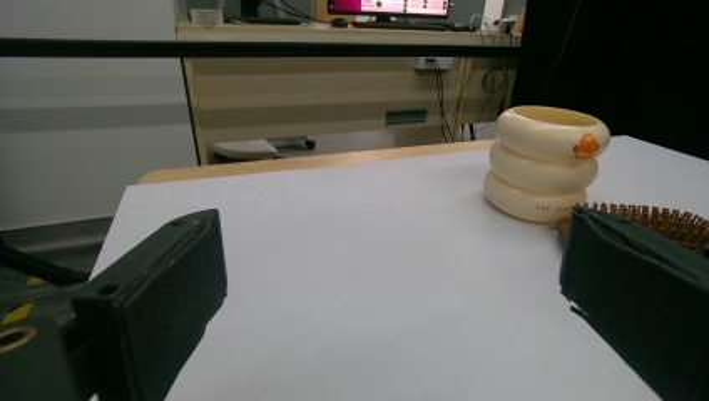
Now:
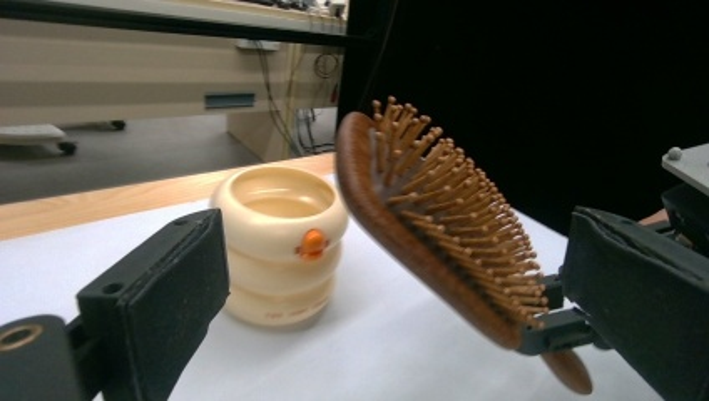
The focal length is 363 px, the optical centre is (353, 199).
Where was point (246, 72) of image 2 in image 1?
[422, 90]
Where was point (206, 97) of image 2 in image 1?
[387, 114]
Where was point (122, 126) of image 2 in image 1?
[313, 145]
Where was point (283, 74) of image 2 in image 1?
[453, 91]
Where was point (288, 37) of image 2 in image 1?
[463, 52]
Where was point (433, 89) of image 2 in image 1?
[620, 91]
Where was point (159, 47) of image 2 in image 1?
[356, 74]
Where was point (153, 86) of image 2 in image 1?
[348, 106]
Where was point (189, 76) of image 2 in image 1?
[376, 96]
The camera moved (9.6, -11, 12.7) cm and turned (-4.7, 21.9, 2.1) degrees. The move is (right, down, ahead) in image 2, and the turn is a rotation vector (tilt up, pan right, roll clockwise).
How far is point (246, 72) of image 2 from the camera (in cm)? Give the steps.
Match in image 1: (422, 90)
Lens distortion: small
Without the rotation = (422, 90) rotated by (4.7, -21.9, -2.1) degrees = (277, 56)
Disparity in x = 277 - 246 = 31 px
Pixels from centre = 277 - 353 = -76 px
Depth = (focal length × move right - pixels from centre × move ahead) / disparity = (363 × 9.6 - (-76) × 12.7) / 31 = (3484.8 - (-965.2)) / 31 = 4450 / 31 = 143.5 cm
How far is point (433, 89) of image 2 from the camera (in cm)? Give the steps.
Match in image 1: (620, 91)
Lens distortion: small
Without the rotation = (620, 91) rotated by (4.7, -21.9, -2.1) degrees = (447, 73)
Disparity in y = 73 - 89 = -16 px
Pixels from centre = 73 - 199 = -126 px
Depth = (focal length × move down - pixels from centre × move ahead) / disparity = (363 × (-11) - (-126) × 12.7) / (-16) = (-3993 - (-1600.2)) / (-16) = -2392.8 / (-16) = 149.6 cm
